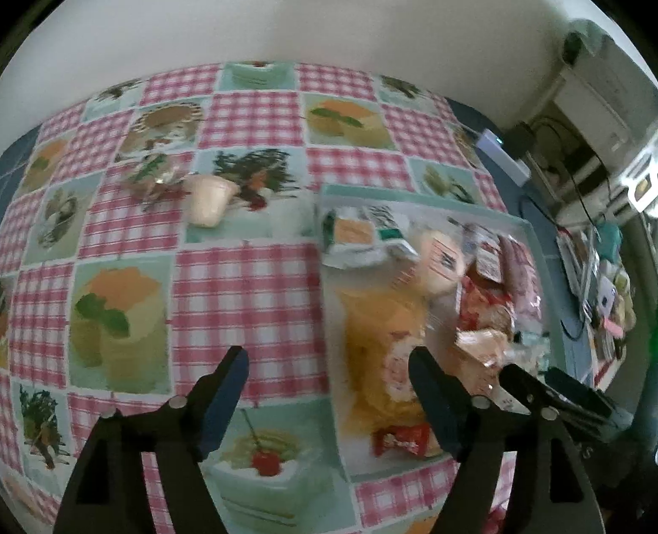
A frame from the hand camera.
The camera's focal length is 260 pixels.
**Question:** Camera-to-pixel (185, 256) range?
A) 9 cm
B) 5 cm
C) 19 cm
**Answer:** C

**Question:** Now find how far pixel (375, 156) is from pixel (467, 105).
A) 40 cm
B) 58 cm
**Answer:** A

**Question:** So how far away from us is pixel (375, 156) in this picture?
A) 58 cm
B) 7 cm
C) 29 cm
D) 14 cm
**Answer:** C

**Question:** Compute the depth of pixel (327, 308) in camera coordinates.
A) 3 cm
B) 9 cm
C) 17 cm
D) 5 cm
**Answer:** C

